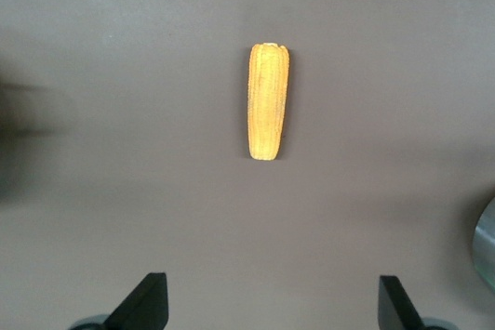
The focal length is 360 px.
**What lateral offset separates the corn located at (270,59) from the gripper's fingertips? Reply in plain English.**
Something like 0.023m to the left.

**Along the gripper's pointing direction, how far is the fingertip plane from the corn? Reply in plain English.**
About 0.300m, forward only.

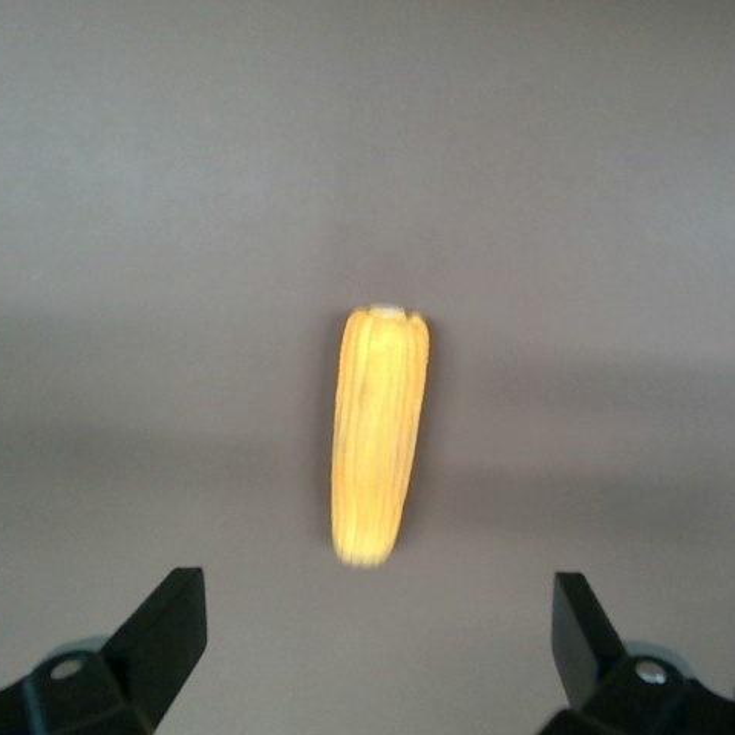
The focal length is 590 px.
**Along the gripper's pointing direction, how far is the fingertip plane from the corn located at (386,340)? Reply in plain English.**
About 0.169m, forward only.

